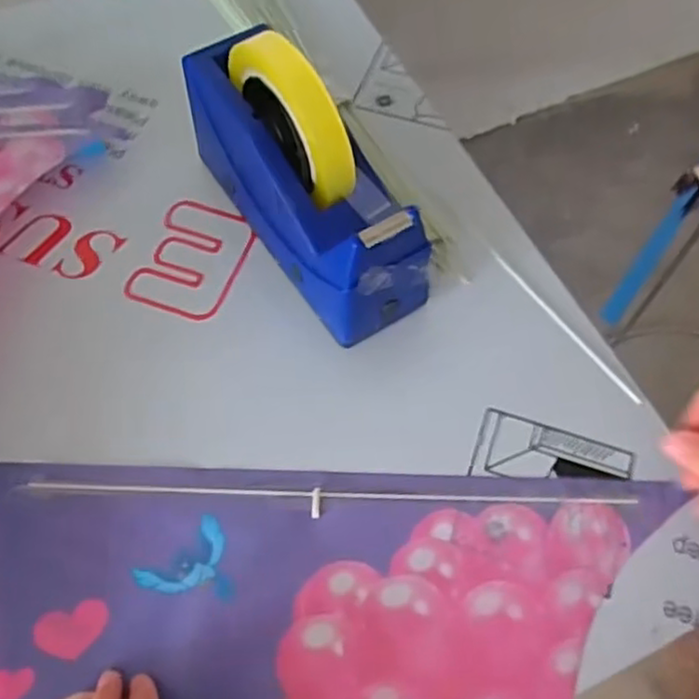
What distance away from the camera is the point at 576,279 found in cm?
111.2

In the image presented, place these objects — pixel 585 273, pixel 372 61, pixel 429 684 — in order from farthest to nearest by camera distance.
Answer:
1. pixel 585 273
2. pixel 372 61
3. pixel 429 684

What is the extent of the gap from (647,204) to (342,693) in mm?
1043

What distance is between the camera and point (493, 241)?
516mm

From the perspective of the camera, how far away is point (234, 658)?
379mm

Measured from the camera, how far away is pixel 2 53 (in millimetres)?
612

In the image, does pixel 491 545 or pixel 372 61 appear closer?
pixel 491 545

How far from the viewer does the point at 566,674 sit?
0.375m

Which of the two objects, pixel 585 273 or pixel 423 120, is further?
pixel 585 273

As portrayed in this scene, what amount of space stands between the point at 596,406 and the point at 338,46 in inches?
14.73

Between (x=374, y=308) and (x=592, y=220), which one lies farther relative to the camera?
(x=592, y=220)

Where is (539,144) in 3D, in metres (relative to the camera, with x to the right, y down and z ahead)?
(0.330, -0.356, 1.247)

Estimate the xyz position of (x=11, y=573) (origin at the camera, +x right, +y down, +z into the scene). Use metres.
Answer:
(-0.185, 0.123, 0.392)

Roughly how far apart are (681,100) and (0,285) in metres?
1.248

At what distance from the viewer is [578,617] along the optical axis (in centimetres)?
38.9

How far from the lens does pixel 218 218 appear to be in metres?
0.529

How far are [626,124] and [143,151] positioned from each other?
99.0cm

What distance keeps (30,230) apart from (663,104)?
1.154m

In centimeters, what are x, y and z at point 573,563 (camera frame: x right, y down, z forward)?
(12.7, 12.1, 40.4)

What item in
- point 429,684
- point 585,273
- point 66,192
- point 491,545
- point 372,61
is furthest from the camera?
point 585,273

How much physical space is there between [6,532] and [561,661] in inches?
12.27

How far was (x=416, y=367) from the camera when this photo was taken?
1.616 ft

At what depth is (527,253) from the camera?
1.685 feet
